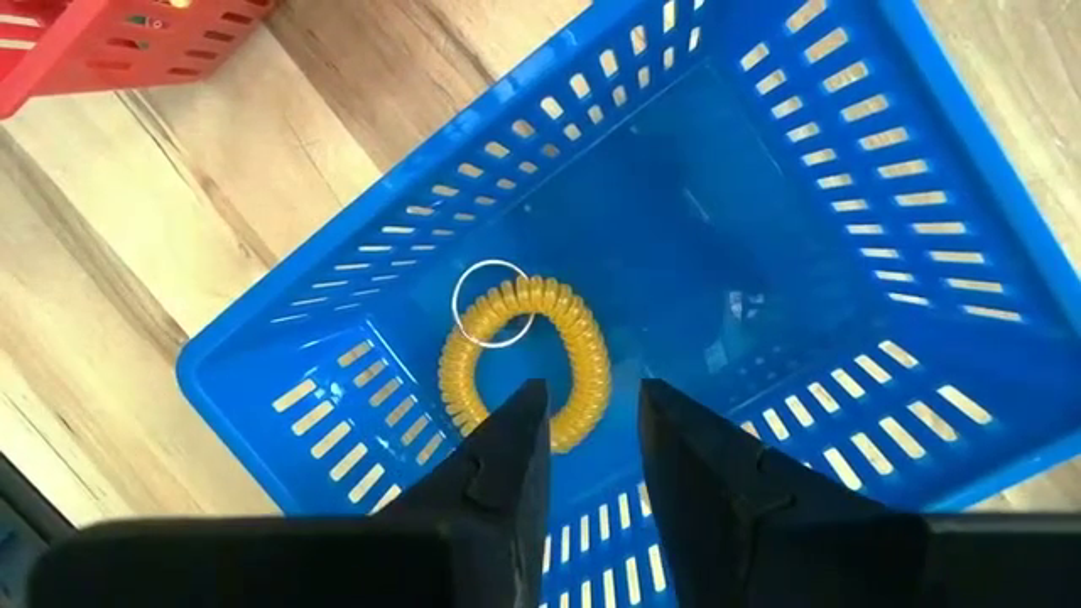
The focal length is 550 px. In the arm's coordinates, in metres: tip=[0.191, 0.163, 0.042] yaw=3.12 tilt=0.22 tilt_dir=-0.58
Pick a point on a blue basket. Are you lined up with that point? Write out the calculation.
Blue basket: pixel (845, 220)
Where the gripper would land: (622, 325)
Gap right in the image ≈ 0.055 m
Gap up in the image ≈ 0.032 m
Image right, in the arm's axes = (cos(yaw), sin(yaw)) = (cos(3.12), sin(3.12)) = (-1.000, 0.022)
Image up, in the arm's axes = (-sin(yaw), cos(yaw)) = (-0.022, -1.000)
Move = gap right × image right + gap up × image up = 0.055 × (-1.000, 0.022) + 0.032 × (-0.022, -1.000) = (-0.056, -0.031) m
New position = tip + move = (0.191, 0.163) + (-0.056, -0.031) = (0.135, 0.132) m
Length of the move = √((-0.056)² + (-0.031)²) = 0.064 m
Lined up (within 0.02 m)? 0.064 ≥ 0.02, so no
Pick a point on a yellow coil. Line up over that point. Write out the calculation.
Yellow coil: pixel (527, 365)
Where the gripper would land: (622, 325)
Gap right in the image ≈ -0.028 m
Gap up in the image ≈ -0.014 m
Image right, in the arm's axes = (cos(yaw), sin(yaw)) = (cos(3.12), sin(3.12)) = (-1.000, 0.022)
Image up, in the arm's axes = (-sin(yaw), cos(yaw)) = (-0.022, -1.000)
Move = gap right × image right + gap up × image up = -0.028 × (-1.000, 0.022) + (-0.014) × (-0.022, -1.000) = (0.028, 0.013) m
New position = tip + move = (0.191, 0.163) + (0.028, 0.013) = (0.219, 0.176) m
Length of the move = √(0.028² + 0.013²) = 0.031 m
Lined up already (within 0.02 m)? 0.031 ≥ 0.02, so no
